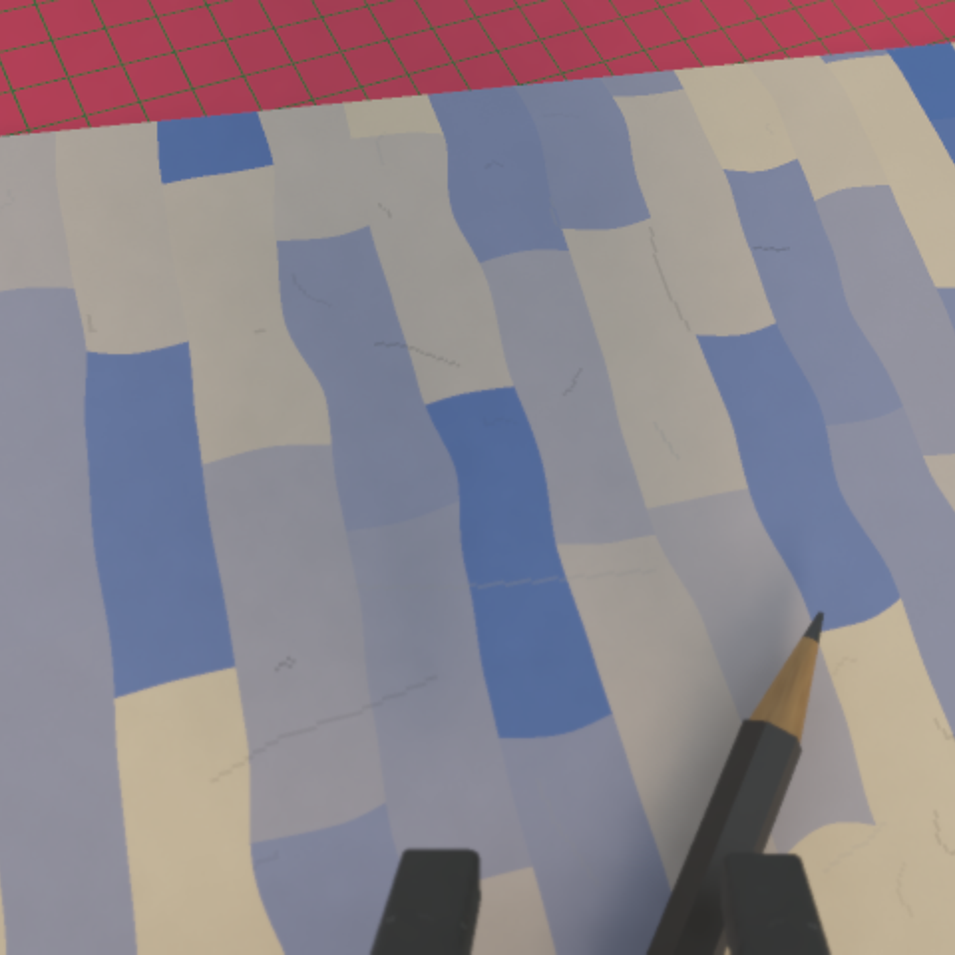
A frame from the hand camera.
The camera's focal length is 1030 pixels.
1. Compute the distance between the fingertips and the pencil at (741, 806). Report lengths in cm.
Estimated at 2.3 cm.
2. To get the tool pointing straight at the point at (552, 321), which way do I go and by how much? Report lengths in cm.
0.9 cm left and 5.8 cm up in the gripper frame.
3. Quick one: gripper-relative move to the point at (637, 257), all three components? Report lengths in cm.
0.6 cm right, 6.8 cm up and 7.7 cm forward, relative to the hand.
